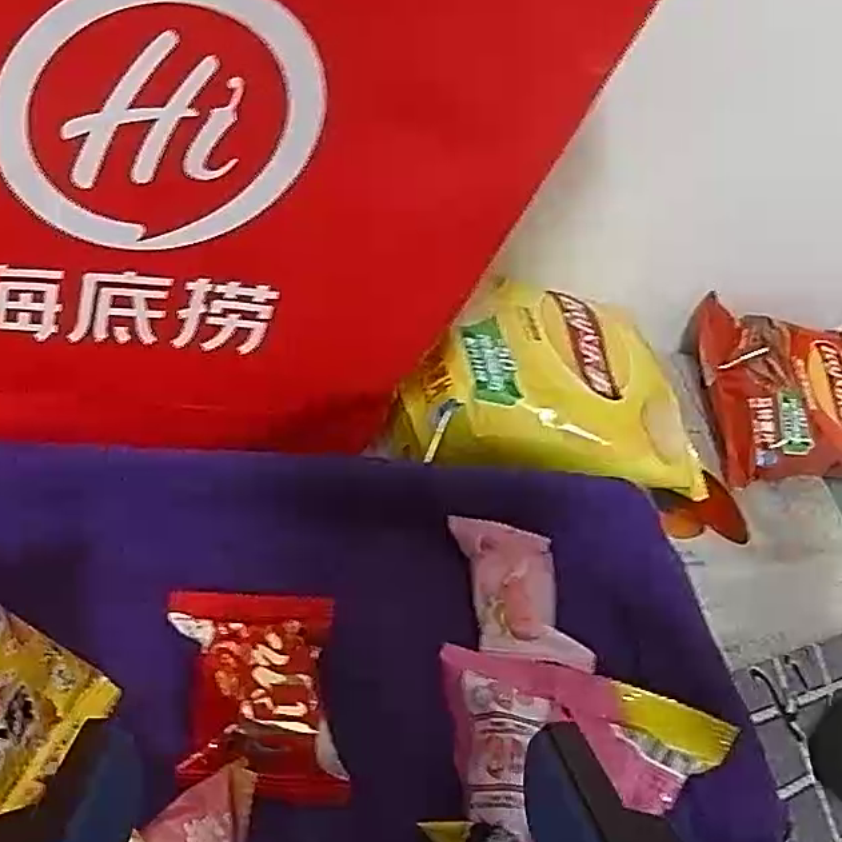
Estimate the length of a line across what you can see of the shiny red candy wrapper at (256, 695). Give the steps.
True span ≈ 6.7 cm
Endpoints: (251, 594), (263, 797)
Span in the image = √((263 − 251)² + (797 − 594)²) = 203 px
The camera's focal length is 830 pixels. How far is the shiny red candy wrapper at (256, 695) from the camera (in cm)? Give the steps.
Depth = focal length × true span ÷ span in the image = 830 × 6.7 ÷ 203 = 27.4 cm
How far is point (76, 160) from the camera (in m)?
0.186
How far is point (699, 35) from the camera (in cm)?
30.3
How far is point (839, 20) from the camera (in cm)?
29.7
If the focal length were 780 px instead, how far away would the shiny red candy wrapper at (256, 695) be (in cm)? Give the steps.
Depth = focal length × true span ÷ span in the image = 780 × 6.7 ÷ 203 = 25.7 cm
